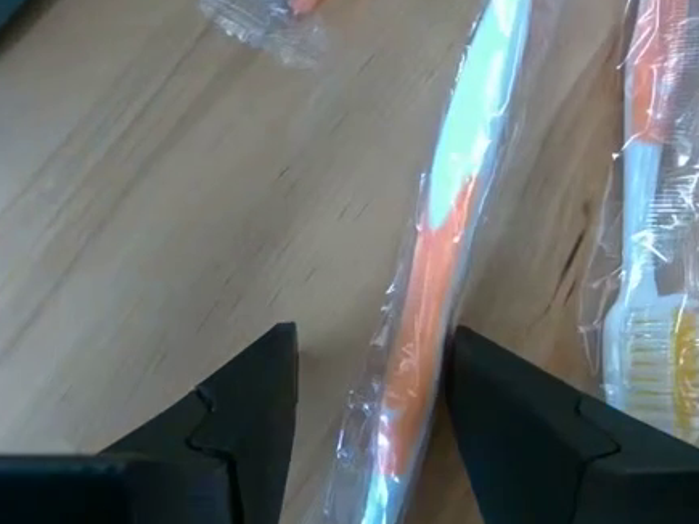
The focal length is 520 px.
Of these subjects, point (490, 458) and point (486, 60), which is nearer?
point (490, 458)

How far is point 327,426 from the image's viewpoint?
0.364 feet

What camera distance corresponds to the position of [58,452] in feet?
0.346

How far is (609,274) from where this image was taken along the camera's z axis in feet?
0.400

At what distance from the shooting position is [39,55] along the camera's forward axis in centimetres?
12.2

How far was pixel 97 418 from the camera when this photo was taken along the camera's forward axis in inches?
4.23

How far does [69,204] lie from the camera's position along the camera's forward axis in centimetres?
11.6

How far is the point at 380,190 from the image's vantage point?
12.3 centimetres

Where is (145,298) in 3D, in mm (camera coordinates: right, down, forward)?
(-45, 8, 113)

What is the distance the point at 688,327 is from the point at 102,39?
0.153 metres

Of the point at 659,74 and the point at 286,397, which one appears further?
the point at 659,74

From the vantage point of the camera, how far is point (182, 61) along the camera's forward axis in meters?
0.125

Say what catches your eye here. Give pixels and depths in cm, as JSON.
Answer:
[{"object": "wrapped orange toothbrush", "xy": [436, 278], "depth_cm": 11.5}]

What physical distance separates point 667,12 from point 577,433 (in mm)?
120

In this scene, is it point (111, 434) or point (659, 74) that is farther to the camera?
point (659, 74)

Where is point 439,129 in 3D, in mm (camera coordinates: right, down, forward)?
(21, -32, 127)

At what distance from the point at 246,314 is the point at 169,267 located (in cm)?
2.0
